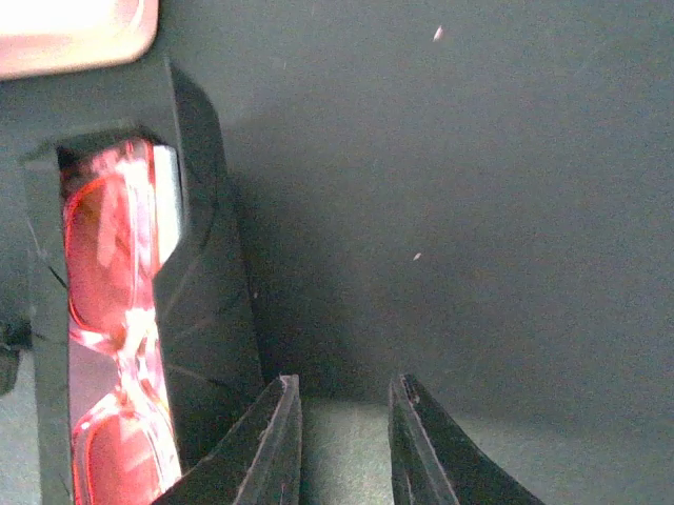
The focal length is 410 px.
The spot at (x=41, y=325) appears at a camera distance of 12.9 cm.
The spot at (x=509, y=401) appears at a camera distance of 13.5 cm.
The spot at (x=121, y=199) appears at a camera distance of 13.3 cm.
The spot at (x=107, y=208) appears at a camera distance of 13.3 cm.
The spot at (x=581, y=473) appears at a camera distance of 13.0 cm.
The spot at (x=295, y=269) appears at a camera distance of 15.0 cm.
